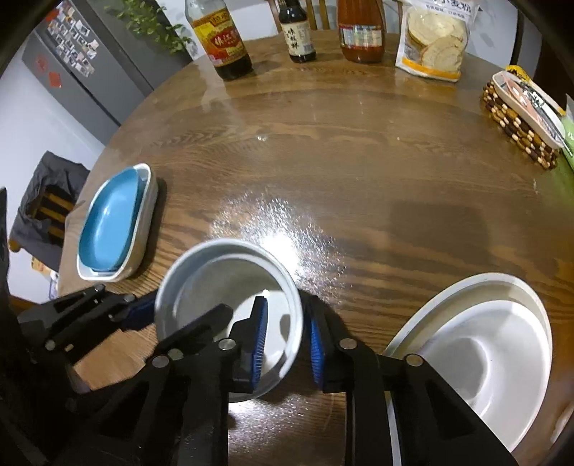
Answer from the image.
1. How far is point (202, 120) away from point (153, 119)?
Options: 329 mm | 656 mm | 165 mm
165 mm
2. Determine whether point (202, 120) is located at a distance greater than 500 mm from the camera.
Options: Yes | No
No
3. What's the as-the-crow-flies distance from point (341, 290) to point (283, 233)?
Options: 133 mm | 64 mm
64 mm
